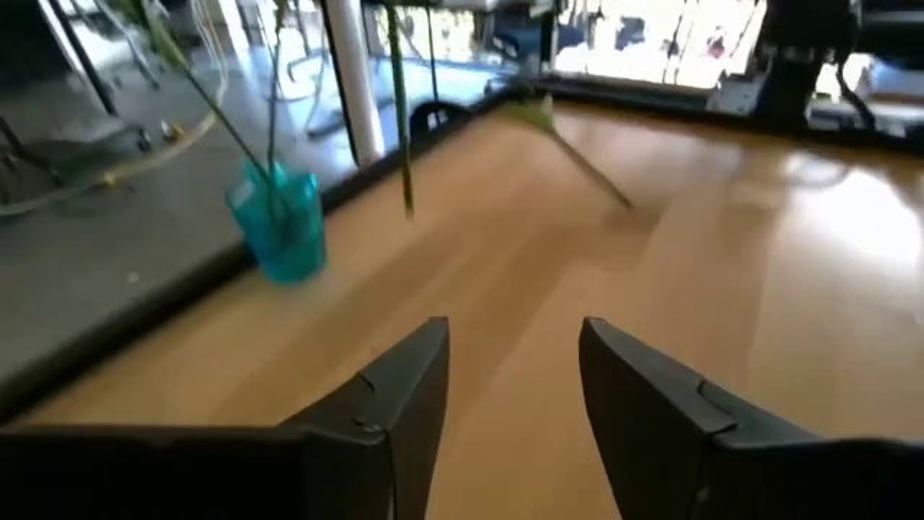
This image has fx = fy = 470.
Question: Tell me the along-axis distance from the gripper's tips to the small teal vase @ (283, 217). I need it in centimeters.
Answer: 24.9

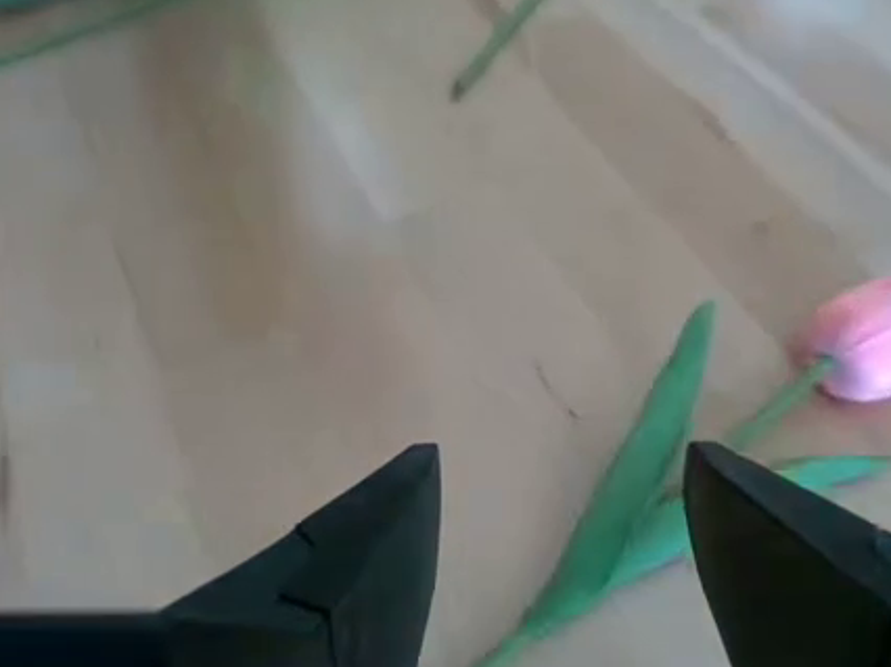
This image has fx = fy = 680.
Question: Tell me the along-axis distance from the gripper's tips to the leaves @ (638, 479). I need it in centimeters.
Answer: 7.9

